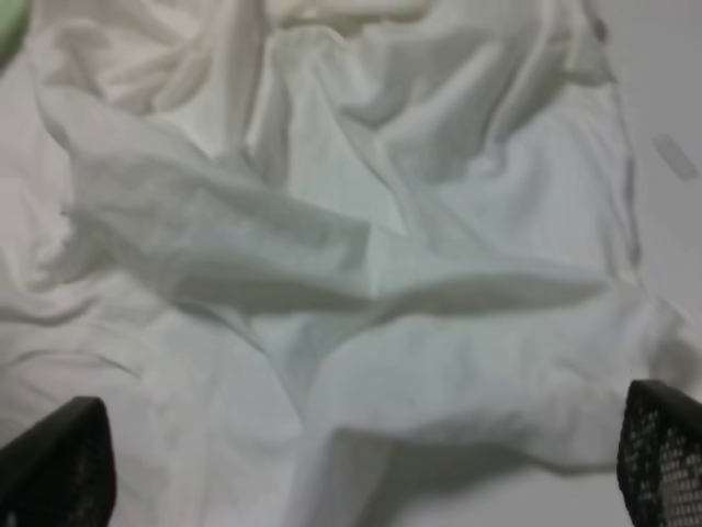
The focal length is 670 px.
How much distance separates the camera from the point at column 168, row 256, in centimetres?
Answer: The point at column 168, row 256 lies at roughly 37.3 centimetres from the camera.
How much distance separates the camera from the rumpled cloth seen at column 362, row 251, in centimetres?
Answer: The rumpled cloth seen at column 362, row 251 lies at roughly 36.9 centimetres from the camera.
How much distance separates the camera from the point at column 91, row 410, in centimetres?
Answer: The point at column 91, row 410 lies at roughly 11.1 centimetres from the camera.
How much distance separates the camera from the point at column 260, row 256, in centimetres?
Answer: The point at column 260, row 256 lies at roughly 35.9 centimetres from the camera.
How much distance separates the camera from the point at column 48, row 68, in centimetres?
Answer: The point at column 48, row 68 lies at roughly 48.0 centimetres from the camera.
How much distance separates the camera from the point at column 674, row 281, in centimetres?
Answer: The point at column 674, row 281 lies at roughly 37.9 centimetres from the camera.
